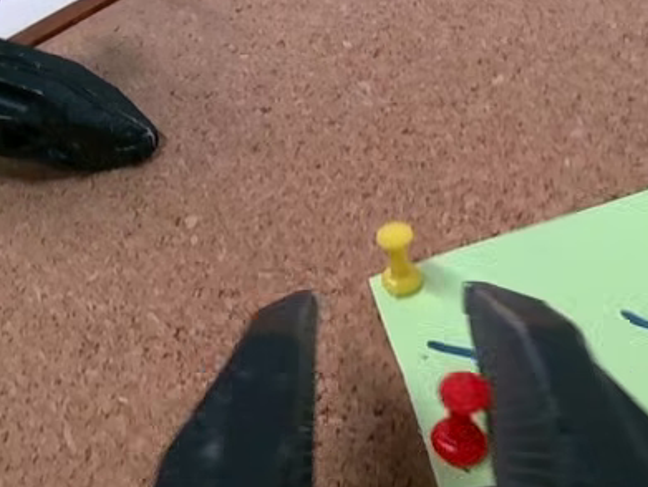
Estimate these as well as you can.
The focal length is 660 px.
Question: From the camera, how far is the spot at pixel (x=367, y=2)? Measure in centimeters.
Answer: 21cm.

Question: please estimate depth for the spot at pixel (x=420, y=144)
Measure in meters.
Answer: 0.16m.

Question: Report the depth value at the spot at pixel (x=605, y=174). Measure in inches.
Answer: 5in.

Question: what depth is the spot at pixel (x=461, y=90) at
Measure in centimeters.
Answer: 17cm.

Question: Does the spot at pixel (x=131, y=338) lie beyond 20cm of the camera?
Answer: Nope.

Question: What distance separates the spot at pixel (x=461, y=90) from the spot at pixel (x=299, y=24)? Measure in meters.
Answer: 0.07m.

